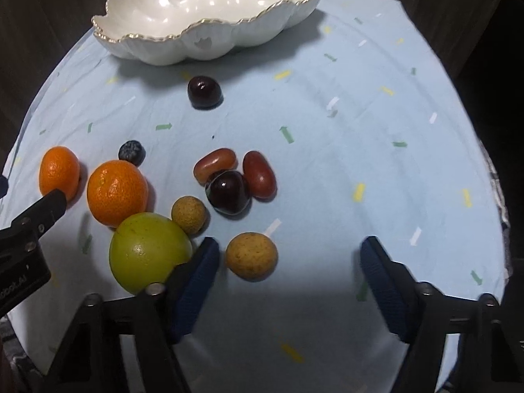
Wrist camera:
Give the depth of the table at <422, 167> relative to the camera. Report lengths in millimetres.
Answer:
166 mm
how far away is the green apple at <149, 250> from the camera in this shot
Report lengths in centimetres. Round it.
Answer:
10 cm
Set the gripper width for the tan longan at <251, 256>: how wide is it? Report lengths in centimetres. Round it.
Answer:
3 cm
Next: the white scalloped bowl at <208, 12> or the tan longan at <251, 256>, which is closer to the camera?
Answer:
the tan longan
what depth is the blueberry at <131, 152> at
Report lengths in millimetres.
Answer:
153 mm
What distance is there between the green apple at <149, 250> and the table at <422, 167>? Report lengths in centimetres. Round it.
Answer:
19 cm
